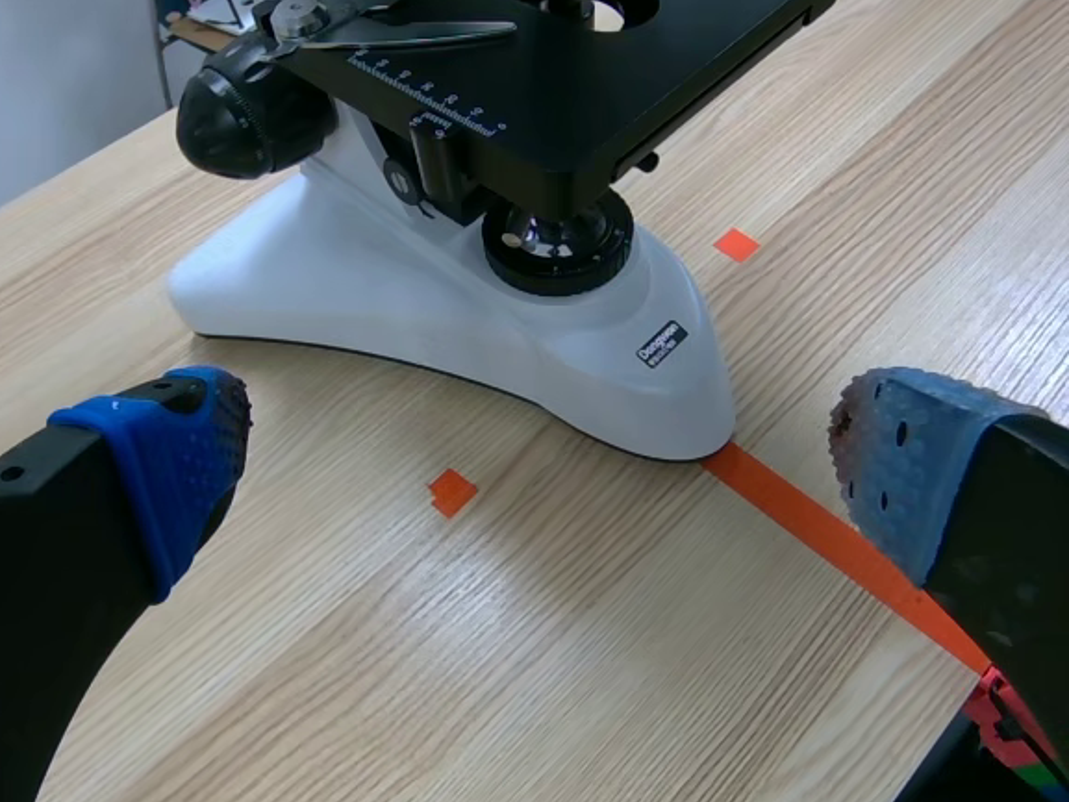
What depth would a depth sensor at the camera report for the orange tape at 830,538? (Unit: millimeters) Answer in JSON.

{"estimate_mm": 306}

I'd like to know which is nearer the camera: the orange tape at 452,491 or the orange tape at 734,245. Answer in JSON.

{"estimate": "orange tape at 452,491"}

